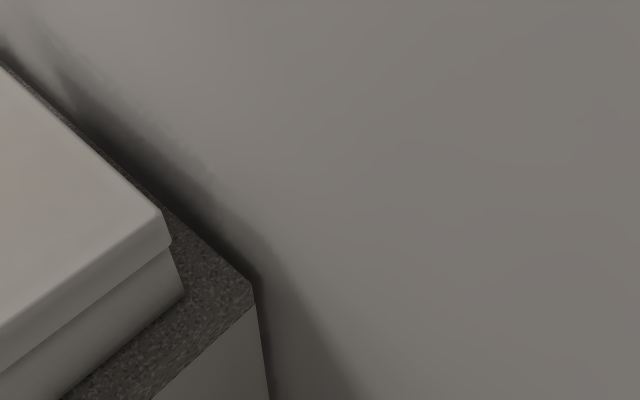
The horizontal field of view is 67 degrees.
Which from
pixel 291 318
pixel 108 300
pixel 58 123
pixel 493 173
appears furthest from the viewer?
pixel 291 318

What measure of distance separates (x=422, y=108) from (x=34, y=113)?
33.6 cm

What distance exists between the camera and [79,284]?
30.8 centimetres

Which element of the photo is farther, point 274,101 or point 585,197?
point 274,101

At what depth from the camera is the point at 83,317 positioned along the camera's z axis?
33.6 centimetres

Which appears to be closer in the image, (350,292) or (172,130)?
(350,292)

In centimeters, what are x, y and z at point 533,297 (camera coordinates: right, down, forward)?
(9.2, 4.2, 20.9)

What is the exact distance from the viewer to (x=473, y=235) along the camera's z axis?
0.696 ft

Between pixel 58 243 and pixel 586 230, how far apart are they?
30.1 cm

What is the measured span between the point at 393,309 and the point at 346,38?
0.579ft

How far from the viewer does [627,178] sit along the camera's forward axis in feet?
0.487

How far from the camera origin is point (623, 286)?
0.568 ft

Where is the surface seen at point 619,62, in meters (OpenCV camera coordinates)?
(0.081, -0.037, 0.131)

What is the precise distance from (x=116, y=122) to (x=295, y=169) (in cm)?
27.1

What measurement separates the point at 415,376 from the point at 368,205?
0.155 metres

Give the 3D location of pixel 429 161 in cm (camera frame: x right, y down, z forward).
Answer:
(4.6, -1.6, 20.4)

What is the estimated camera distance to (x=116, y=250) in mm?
317

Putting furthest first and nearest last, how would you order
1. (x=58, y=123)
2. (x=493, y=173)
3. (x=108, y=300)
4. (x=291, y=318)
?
(x=291, y=318) → (x=58, y=123) → (x=108, y=300) → (x=493, y=173)

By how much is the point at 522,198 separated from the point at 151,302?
1.015 ft

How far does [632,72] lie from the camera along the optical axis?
130 mm

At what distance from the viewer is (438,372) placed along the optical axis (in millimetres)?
313

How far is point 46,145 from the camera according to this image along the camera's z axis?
36.8 centimetres

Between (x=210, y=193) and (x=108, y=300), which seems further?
(x=210, y=193)
